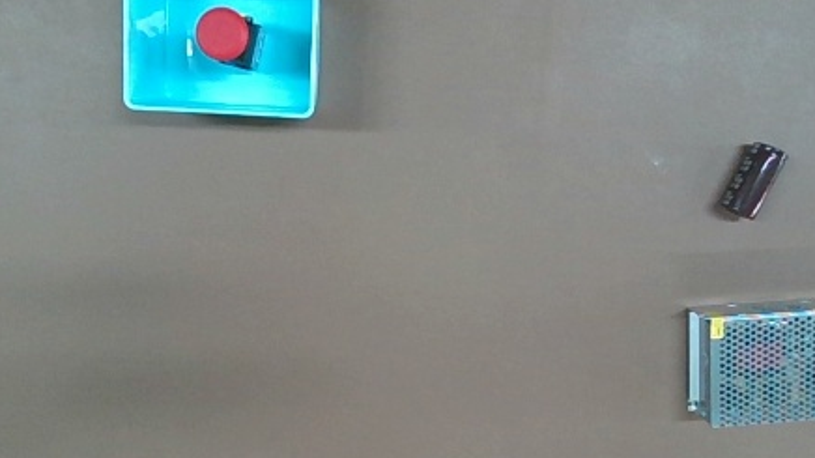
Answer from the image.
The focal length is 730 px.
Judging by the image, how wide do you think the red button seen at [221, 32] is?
Approximately 38 millimeters.
